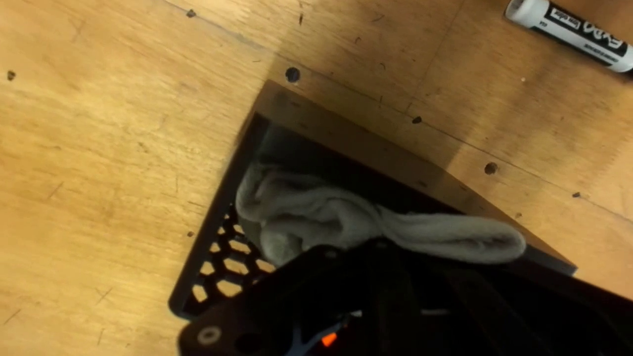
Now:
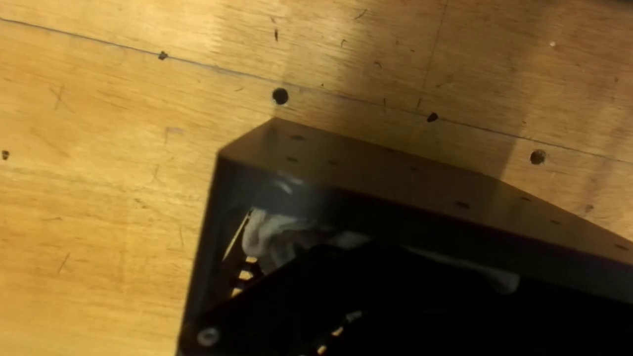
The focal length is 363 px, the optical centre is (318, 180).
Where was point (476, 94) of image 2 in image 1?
[455, 108]
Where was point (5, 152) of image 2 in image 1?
[10, 73]
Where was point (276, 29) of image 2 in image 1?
[301, 14]
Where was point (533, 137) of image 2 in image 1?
[490, 151]
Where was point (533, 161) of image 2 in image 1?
[486, 171]
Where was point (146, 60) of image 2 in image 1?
[174, 14]
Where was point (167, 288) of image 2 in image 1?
[154, 228]
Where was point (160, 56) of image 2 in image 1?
[188, 13]
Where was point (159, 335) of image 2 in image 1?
[139, 269]
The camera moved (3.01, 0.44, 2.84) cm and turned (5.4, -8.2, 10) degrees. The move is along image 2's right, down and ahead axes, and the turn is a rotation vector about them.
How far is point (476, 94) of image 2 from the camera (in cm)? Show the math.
Match in image 1: (455, 108)
Lens distortion: small
With the camera's turn undone = (455, 108) rotated by (-5.4, 8.2, -10) degrees = (502, 111)
Shift in x = 502 - 476 = 26 px
Pixels from centre = 502 - 318 = 184 px
Depth = (focal length · move right - pixels from centre · move ahead) / shift = (363 · 3.01 - 184 · 2.84) / 26 = (1092.63 - 522.56) / 26 = 570.07 / 26 = 21.9 cm
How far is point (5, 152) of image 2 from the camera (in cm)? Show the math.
Match in image 1: (10, 73)
Lens distortion: small
With the camera's turn undone = (10, 73) rotated by (-5.4, 8.2, -10) degrees = (85, 162)
Shift in x = 85 - 5 = 80 px
Pixels from centre = 85 - 318 = -233 px
Depth = (focal length · move right - pixels from centre · move ahead) / shift = (363 · 3.01 - (-233) · 2.84) / 80 = (1092.63 - (-661.72)) / 80 = 1754.35 / 80 = 21.9 cm
